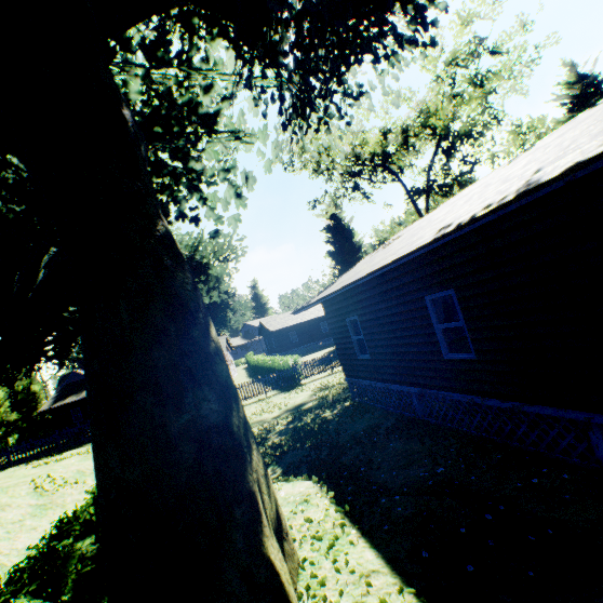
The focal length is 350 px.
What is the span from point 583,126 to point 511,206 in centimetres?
347

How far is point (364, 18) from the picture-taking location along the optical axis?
27.8ft

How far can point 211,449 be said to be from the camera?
3.55 metres

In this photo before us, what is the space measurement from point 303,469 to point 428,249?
264 inches

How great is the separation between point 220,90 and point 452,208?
7.72 m

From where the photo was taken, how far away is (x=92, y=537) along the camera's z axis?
15.7 ft

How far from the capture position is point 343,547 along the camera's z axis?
4904 mm

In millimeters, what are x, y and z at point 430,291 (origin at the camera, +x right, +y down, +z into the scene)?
(3070, -224, 8289)

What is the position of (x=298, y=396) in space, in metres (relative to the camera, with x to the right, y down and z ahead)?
(-0.16, 5.51, 19.75)

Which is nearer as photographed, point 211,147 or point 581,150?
point 581,150

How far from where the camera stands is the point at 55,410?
126 ft

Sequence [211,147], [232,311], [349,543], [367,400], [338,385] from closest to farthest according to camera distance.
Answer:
[349,543] → [211,147] → [367,400] → [338,385] → [232,311]

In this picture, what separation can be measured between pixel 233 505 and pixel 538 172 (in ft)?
18.6

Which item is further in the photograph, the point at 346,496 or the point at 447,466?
the point at 447,466

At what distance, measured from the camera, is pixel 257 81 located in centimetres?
952

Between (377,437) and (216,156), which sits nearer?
(377,437)

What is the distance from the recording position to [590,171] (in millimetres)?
3621

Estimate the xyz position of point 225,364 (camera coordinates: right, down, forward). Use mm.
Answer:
(-993, 832, 4454)

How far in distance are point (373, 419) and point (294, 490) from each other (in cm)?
514

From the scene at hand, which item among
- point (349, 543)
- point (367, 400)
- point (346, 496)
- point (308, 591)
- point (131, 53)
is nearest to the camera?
point (308, 591)

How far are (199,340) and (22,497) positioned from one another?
1082 centimetres

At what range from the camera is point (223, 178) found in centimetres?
1198

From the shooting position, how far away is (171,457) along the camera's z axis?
3515 mm
